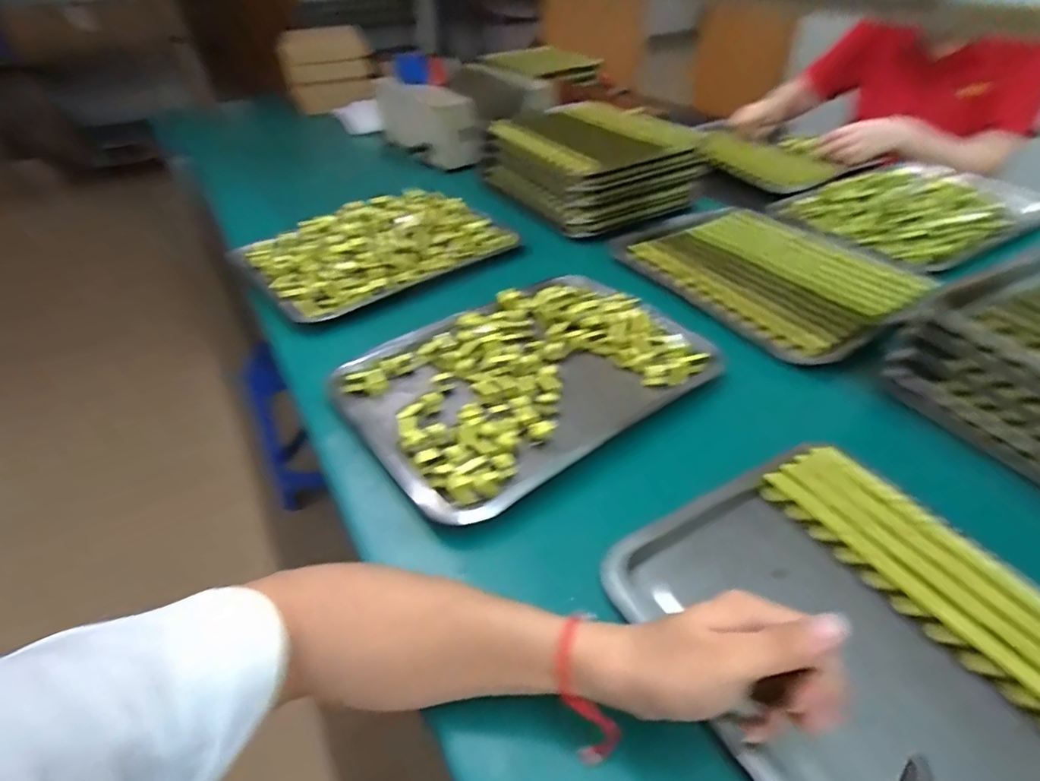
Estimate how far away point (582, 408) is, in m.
0.59
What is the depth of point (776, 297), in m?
0.76
